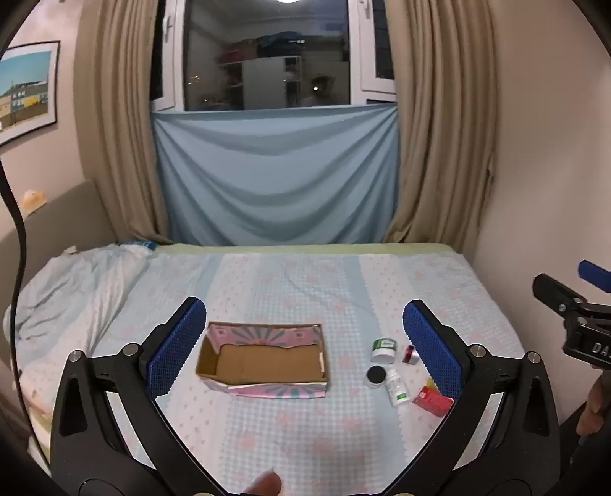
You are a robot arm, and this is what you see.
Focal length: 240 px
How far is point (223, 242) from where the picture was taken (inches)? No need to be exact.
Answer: 46
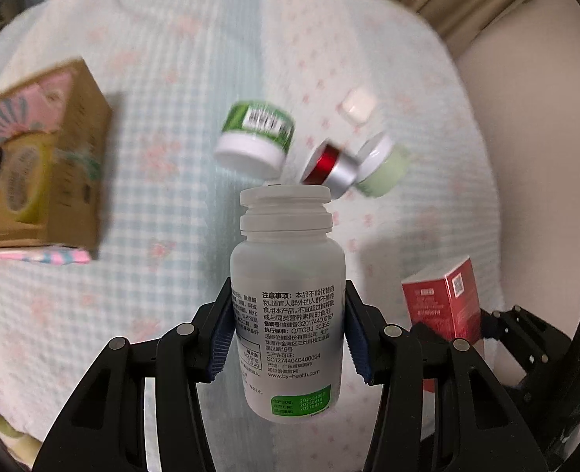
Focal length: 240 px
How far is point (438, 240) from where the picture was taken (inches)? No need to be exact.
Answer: 12
